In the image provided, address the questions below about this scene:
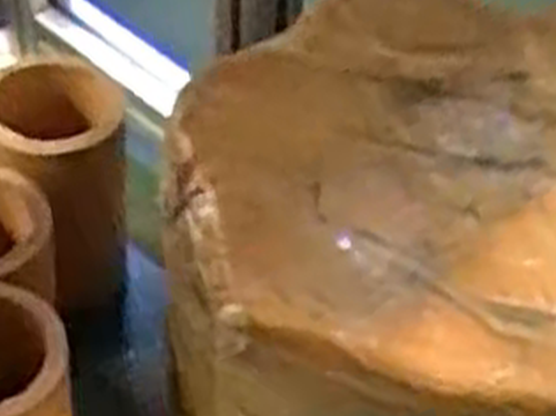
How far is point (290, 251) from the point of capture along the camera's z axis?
0.569 metres

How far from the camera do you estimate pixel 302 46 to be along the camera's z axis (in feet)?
2.222

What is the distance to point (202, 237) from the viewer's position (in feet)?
1.879

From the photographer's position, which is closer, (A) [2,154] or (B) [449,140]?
(B) [449,140]

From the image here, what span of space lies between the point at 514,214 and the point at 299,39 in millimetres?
165

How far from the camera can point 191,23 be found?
51.03 inches

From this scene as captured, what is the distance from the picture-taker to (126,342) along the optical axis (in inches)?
33.62

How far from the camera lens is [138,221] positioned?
95.2cm

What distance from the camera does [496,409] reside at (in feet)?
1.736

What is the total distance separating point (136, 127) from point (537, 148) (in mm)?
375

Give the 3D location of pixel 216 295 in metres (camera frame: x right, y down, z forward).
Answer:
(-0.027, 0.038, 0.547)

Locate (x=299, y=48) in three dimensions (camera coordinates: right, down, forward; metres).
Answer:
(0.011, -0.085, 0.677)

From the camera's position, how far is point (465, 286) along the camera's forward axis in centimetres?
54.5

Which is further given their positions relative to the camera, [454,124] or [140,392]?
[140,392]

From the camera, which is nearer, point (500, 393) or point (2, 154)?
point (500, 393)

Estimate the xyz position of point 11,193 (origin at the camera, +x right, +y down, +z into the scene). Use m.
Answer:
(-0.158, -0.009, 0.747)

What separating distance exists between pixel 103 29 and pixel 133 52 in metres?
0.029

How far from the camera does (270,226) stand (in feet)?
1.875

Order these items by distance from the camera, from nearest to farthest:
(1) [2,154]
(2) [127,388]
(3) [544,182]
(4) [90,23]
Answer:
(3) [544,182] → (1) [2,154] → (2) [127,388] → (4) [90,23]

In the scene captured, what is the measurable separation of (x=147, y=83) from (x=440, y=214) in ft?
1.603

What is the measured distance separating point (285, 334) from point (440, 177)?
4.62 inches

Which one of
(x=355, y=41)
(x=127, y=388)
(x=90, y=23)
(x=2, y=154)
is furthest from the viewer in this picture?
(x=90, y=23)

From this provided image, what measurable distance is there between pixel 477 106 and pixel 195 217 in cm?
16.0
